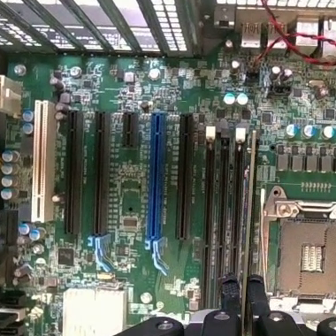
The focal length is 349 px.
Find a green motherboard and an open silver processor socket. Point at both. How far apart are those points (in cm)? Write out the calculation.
Green motherboard: at (131, 188), depth ≈ 25.8 cm
Open silver processor socket: at (313, 258), depth ≈ 25.4 cm
Gap across the image ≈ 14.3 cm
Depth gap = 25.8 − 25.4 = 0.4 cm
Total distance = √(gap across the image² + depth gap²) = √(14.3² + 0.4²) = 14.3 cm
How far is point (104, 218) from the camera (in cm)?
25.6
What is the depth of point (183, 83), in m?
0.256
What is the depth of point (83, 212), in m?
0.258
